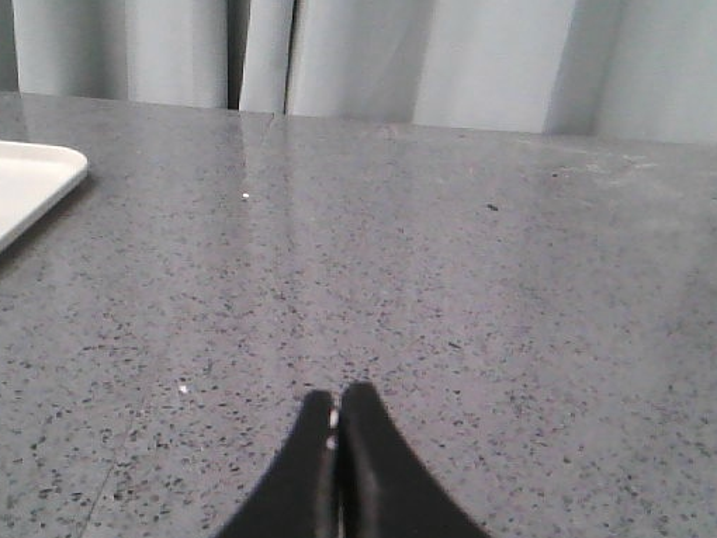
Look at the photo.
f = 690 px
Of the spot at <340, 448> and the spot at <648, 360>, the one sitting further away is the spot at <648, 360>.
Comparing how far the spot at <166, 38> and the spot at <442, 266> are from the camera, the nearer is the spot at <442, 266>.
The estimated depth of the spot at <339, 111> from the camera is 24.9 in.
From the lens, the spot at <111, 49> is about 25.0 in away.
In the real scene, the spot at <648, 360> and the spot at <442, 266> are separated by 4.5 in, point to point.
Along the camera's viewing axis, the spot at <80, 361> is 10.9 in out.
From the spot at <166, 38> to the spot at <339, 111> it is 6.5 in.
